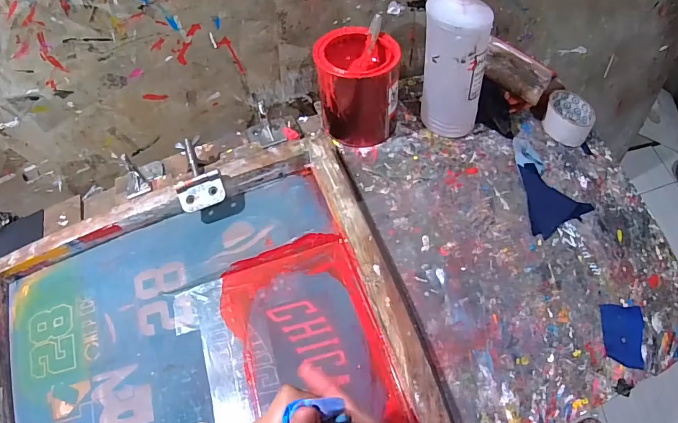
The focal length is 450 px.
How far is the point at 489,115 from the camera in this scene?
0.642m

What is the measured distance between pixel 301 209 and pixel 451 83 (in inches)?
10.40

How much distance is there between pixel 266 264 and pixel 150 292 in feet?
0.516

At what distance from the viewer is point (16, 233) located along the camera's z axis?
608 mm

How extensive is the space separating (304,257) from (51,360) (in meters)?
0.368

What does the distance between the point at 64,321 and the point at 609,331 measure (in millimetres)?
726

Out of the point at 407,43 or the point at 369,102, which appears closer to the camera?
the point at 369,102

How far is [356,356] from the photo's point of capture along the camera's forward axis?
0.476 metres

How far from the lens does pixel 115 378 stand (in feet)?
1.529

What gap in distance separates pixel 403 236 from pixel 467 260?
0.087 m

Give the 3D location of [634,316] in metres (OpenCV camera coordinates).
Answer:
(0.402, 0.116, 0.488)

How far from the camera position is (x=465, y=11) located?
476mm

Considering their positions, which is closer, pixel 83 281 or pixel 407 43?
pixel 83 281

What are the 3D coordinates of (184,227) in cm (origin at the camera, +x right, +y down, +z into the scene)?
(-20.9, 1.9, 57.9)

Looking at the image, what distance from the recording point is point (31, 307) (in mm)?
521

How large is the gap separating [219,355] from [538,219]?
0.448 m

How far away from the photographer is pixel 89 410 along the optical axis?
440 millimetres

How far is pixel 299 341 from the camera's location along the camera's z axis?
0.489m

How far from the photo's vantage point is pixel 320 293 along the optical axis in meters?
0.520

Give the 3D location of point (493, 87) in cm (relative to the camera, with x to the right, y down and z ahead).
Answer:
(24.3, -19.8, 65.0)
